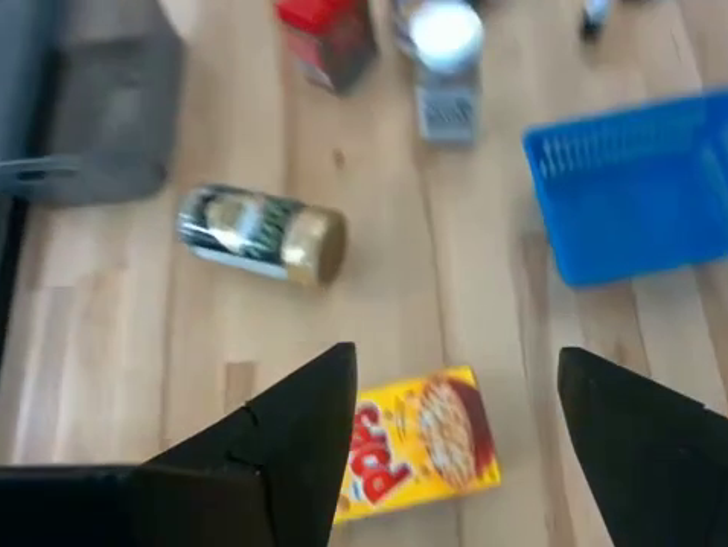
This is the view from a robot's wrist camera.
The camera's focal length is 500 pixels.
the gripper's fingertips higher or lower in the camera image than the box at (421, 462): Higher
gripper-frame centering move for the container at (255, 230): Left by 11.2 centimeters and down by 2.3 centimeters
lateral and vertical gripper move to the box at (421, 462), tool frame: Left by 0.7 centimeters and down by 14.3 centimeters
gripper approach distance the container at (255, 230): 20.9 centimeters
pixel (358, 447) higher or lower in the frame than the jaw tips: Lower
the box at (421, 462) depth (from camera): 28.7 centimeters
